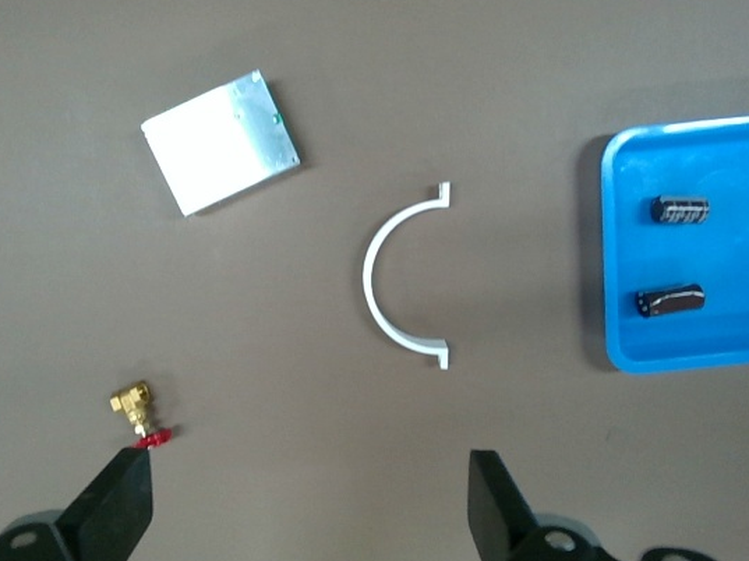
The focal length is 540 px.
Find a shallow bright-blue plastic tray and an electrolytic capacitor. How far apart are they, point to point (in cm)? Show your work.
Shallow bright-blue plastic tray: at (727, 161), depth ≈ 58.3 cm
Electrolytic capacitor: at (668, 210), depth ≈ 56.2 cm
Difference in the image plane ≈ 9.5 cm
Depth difference = 58.3 − 56.2 = 2.1 cm
Total distance = √(difference in the image plane² + depth difference²) = √(9.5² + 2.1²) = 9.7 cm
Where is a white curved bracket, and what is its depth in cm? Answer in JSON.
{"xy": [430, 346], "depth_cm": 58.7}
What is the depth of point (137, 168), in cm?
57.5
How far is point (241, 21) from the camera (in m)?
0.556
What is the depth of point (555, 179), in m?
0.585
